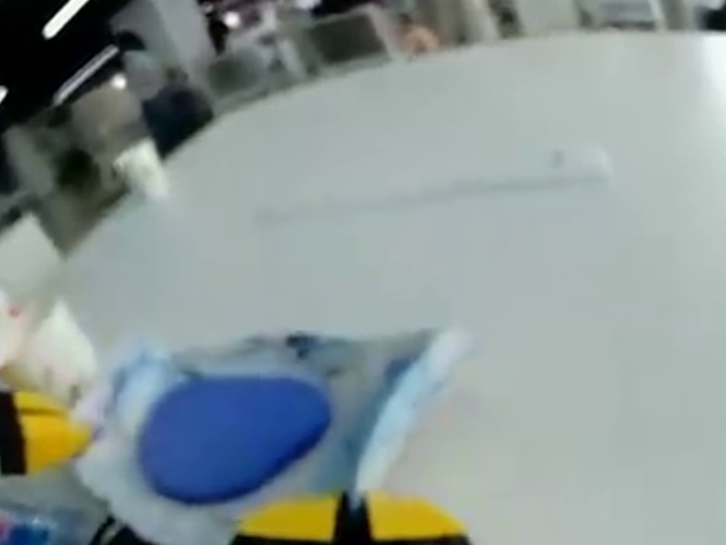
quick q: point (64, 138) farther from cam than point (679, 305)? Yes or no? Yes
Camera-wise, point (233, 321) or point (223, 384), which is closer? point (223, 384)
the depth at point (245, 66), in metres? Number only. 2.539
how far away is point (156, 4) from the camera in this shot
In metres, please. Number only. 3.786
How far does the camera sit from point (492, 164), in metres? Number only. 0.321
What is the true 3D distance from point (679, 305) to point (223, 384), in metres? Number only. 0.230
